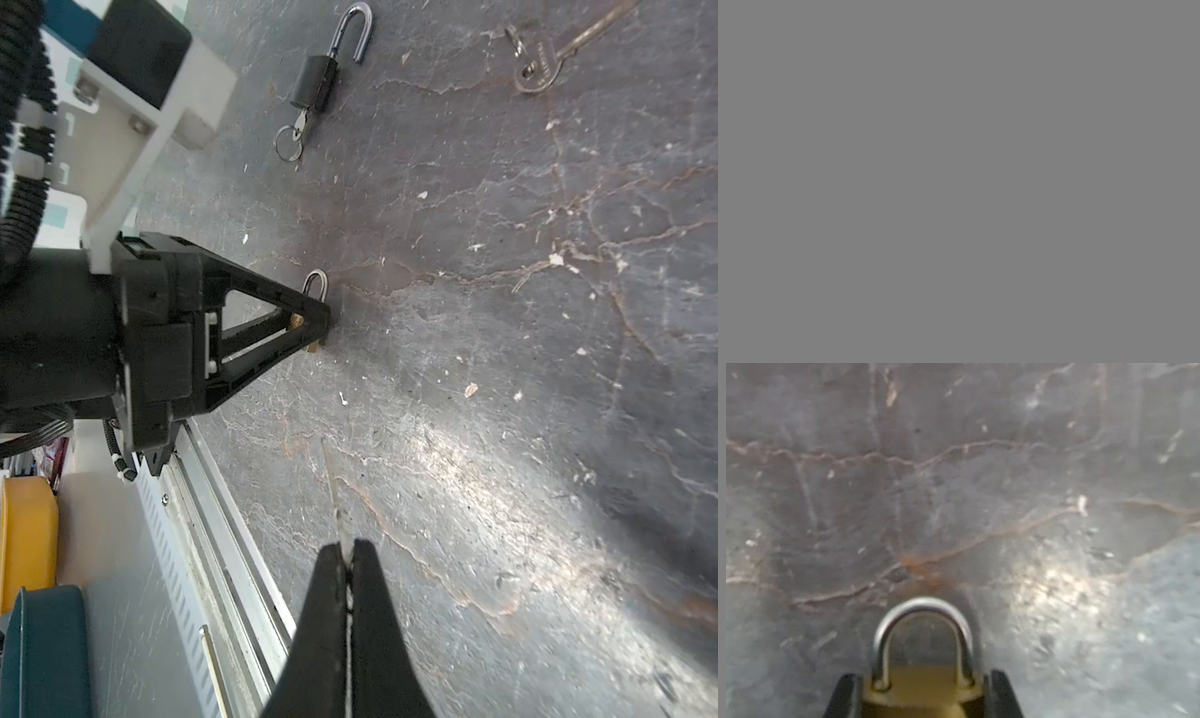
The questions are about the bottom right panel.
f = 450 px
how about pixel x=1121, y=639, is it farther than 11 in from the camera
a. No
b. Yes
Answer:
a
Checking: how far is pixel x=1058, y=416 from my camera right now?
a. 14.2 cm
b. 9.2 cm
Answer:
b
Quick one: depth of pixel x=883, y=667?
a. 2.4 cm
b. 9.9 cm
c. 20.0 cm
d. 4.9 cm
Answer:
b
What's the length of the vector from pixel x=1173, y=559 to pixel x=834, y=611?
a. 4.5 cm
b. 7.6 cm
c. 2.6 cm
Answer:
b
